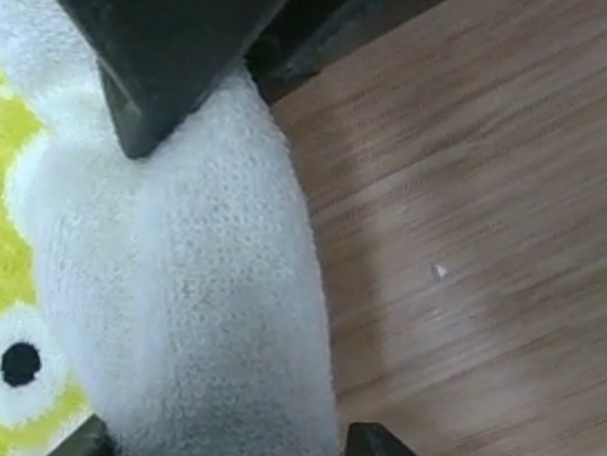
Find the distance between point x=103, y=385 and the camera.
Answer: As far as I can tell, point x=103, y=385 is 5.4 inches from the camera.
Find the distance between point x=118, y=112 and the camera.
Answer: As far as I can tell, point x=118, y=112 is 4.7 inches from the camera.
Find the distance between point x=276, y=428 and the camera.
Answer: As far as I can tell, point x=276, y=428 is 5.1 inches from the camera.
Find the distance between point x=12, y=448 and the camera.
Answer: As far as I can tell, point x=12, y=448 is 6.7 inches from the camera.
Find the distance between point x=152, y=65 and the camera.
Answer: As far as I can tell, point x=152, y=65 is 3.7 inches from the camera.
